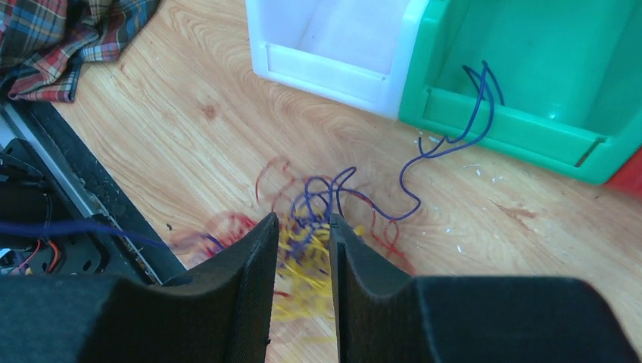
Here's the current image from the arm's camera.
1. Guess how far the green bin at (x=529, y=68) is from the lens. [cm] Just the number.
22.5
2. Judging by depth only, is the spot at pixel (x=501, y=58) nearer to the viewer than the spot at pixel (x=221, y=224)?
Yes.
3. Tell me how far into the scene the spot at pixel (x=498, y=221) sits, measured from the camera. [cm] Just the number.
21.7
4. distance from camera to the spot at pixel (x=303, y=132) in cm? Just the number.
27.0
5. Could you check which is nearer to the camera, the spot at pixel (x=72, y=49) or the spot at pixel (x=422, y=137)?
spot at pixel (x=422, y=137)
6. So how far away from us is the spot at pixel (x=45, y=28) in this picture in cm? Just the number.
32.0
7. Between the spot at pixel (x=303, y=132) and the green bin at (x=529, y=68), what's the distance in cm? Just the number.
17.0
